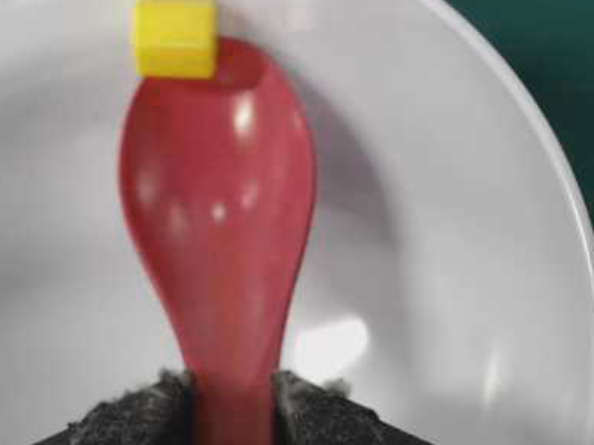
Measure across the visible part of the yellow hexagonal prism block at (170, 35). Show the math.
True size ≈ 1.6 cm
Edge pixels: (131, 35), (218, 35)
Size in pixels = 218 - 131 = 87 px
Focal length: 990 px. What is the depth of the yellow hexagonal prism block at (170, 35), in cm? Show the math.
Distance from the camera = focal length * true size / size in pixels = 990 * 1.6 / 87 = 18.2 cm
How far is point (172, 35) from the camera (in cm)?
18.8
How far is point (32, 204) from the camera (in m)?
0.217
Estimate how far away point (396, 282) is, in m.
0.210
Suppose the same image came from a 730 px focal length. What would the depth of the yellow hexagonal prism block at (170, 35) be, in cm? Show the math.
Distance from the camera = focal length * true size / size in pixels = 730 * 1.6 / 87 = 13.4 cm
